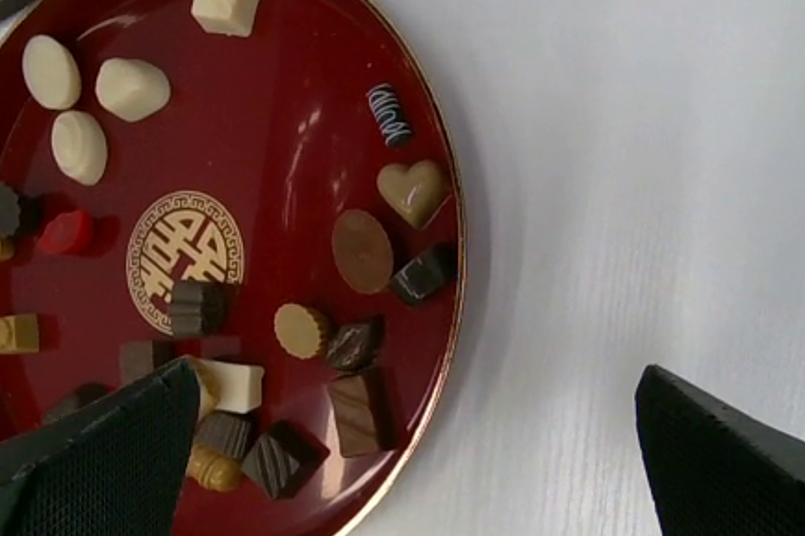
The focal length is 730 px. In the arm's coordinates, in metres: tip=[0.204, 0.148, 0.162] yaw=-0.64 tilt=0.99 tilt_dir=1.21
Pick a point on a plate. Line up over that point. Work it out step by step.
Plate: pixel (258, 91)
Spot straight below the gripper: (564, 361)
Offset right in the image ≈ -0.140 m
Offset up in the image ≈ 0.121 m
Image right, in the arm's axes = (cos(yaw), sin(yaw)) = (cos(-0.64), sin(-0.64)) = (0.802, -0.597)
Image up, in the arm's axes = (-sin(yaw), cos(yaw)) = (0.597, 0.802)
Move = offset right * image right + offset up * image up = -0.140 * (0.802, -0.597) + 0.121 * (0.597, 0.802) = (-0.040, 0.181) m
Target = tip + move = (0.204, 0.148) + (-0.040, 0.181) = (0.164, 0.329) m
Distance to move = sqrt((-0.040)^2 + 0.181^2) = 0.185 m
Already lined up (within 0.02 m)? 0.185 >= 0.02, so no
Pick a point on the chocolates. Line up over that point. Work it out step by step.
Chocolates: pixel (360, 247)
Spot straight below the gripper: (564, 361)
Offset right in the image ≈ -0.078 m
Offset up in the image ≈ 0.044 m
Image right, in the arm's axes = (cos(yaw), sin(yaw)) = (cos(-0.64), sin(-0.64)) = (0.802, -0.597)
Image up, in the arm's axes = (-sin(yaw), cos(yaw)) = (0.597, 0.802)
Move = offset right * image right + offset up * image up = -0.078 * (0.802, -0.597) + 0.044 * (0.597, 0.802) = (-0.036, 0.082) m
Target = tip + move = (0.204, 0.148) + (-0.036, 0.082) = (0.168, 0.230) m
Distance to move = sqrt((-0.036)^2 + 0.082^2) = 0.090 m
Already lined up (within 0.02 m)? 0.090 >= 0.02, so no
